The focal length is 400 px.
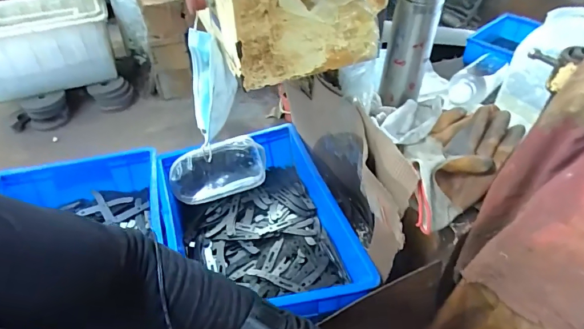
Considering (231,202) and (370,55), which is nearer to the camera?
(370,55)

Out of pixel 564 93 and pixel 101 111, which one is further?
pixel 101 111

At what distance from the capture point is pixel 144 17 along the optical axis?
206.9 centimetres

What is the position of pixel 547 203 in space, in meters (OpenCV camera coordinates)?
(0.247, 0.038, 0.388)

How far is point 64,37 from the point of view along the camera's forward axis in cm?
192.8

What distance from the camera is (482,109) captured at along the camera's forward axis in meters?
0.563

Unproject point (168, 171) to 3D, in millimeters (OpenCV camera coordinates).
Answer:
(-256, 14, 828)

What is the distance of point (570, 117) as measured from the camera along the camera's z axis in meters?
0.400

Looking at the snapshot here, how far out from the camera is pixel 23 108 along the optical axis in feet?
6.588

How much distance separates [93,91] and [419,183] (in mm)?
2099

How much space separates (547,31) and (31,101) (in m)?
2.224

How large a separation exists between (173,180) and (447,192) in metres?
0.539

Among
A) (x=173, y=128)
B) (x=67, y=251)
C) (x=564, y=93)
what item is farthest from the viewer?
(x=173, y=128)

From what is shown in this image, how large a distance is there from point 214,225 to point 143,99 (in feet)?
5.108

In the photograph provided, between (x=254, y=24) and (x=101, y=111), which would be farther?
(x=101, y=111)

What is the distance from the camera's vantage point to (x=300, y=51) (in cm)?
49.3

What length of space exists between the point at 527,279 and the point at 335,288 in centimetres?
26.3

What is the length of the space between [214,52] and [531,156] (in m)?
0.412

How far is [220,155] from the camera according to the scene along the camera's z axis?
32.37 inches

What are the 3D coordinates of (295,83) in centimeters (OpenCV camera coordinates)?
(0.6, -13.8, 68.3)

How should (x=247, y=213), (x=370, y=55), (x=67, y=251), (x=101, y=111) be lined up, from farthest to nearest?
(x=101, y=111) → (x=247, y=213) → (x=370, y=55) → (x=67, y=251)

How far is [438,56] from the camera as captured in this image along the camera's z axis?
871 mm

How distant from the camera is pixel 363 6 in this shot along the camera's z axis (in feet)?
1.584
